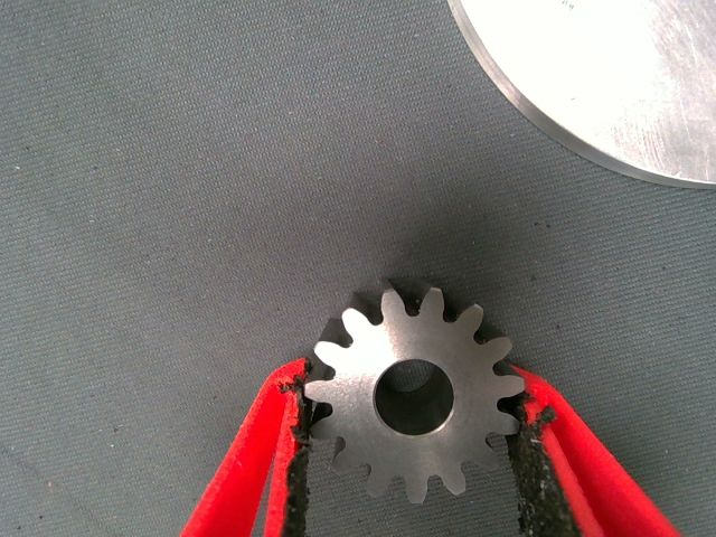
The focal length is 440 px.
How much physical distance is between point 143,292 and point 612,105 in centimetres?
11.4

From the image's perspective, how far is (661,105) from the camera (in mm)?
93

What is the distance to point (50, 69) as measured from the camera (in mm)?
100

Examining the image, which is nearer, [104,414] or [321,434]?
[321,434]

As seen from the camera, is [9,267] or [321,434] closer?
[321,434]

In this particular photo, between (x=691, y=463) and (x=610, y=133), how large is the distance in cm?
8.2

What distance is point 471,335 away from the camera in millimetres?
83

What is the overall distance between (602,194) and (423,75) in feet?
0.163

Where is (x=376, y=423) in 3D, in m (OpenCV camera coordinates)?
(0.002, 0.028, 0.081)

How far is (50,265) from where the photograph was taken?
0.102 m

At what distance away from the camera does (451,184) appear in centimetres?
10.1

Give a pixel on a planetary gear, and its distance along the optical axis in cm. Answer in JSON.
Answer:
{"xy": [413, 394], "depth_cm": 9.5}

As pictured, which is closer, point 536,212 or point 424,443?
point 424,443

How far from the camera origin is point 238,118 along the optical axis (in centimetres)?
10.0

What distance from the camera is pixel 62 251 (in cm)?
10.2

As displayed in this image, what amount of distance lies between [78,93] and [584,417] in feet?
0.465

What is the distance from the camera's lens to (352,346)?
0.270ft

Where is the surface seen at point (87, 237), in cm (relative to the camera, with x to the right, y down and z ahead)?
(-6.6, -0.8, 10.2)
